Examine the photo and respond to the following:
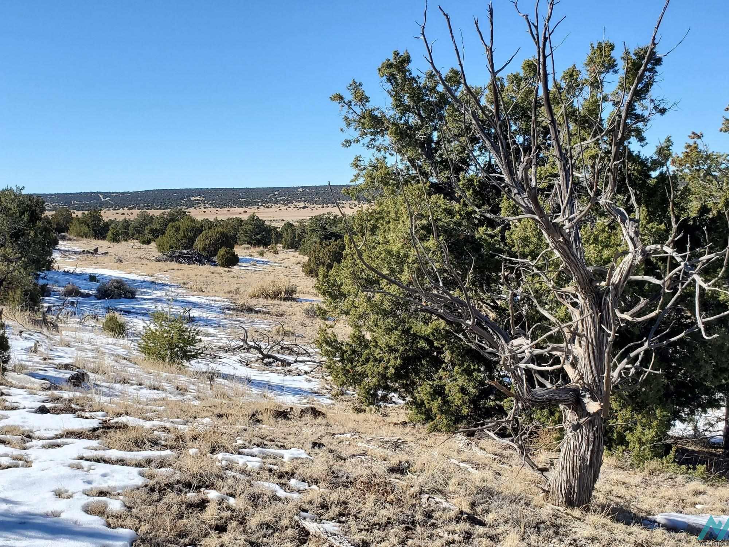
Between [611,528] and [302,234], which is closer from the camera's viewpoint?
[611,528]

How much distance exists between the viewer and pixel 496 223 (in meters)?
9.11

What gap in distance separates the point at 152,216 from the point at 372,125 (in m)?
44.8

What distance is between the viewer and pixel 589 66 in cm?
830

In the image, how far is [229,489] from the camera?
426 cm

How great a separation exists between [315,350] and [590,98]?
8.86 meters

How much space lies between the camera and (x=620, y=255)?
7058mm

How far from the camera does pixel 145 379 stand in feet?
27.1

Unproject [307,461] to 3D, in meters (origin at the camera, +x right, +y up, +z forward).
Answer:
(-0.64, -2.08, 5.40)

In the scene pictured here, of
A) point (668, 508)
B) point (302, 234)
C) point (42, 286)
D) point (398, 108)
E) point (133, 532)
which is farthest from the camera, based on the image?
point (302, 234)

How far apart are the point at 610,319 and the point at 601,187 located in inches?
61.1

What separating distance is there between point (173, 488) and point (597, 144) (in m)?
7.52

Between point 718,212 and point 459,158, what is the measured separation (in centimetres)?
429

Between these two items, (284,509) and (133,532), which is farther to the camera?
(284,509)

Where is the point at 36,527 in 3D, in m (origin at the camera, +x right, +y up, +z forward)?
(-2.21, -1.71, 3.15)

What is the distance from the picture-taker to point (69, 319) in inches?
545

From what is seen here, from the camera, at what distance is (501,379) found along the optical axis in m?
7.90

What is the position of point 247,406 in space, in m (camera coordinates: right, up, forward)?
(-1.85, -2.08, 7.57)

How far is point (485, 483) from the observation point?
5509 mm

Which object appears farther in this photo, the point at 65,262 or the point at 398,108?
the point at 65,262

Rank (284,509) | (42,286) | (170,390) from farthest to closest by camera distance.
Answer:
(42,286), (170,390), (284,509)

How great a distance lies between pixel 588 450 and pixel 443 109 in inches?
263

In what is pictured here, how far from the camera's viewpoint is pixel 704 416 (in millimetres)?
10655
